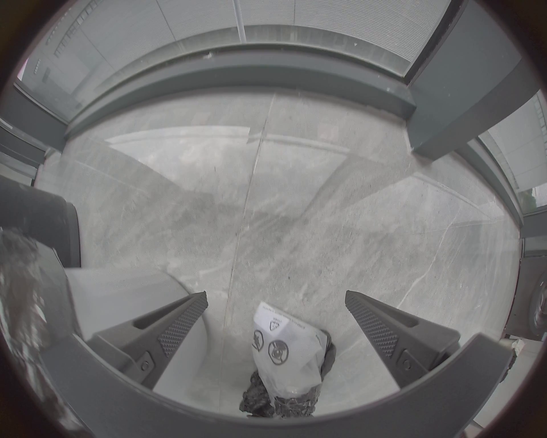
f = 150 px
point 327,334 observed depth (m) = 0.18
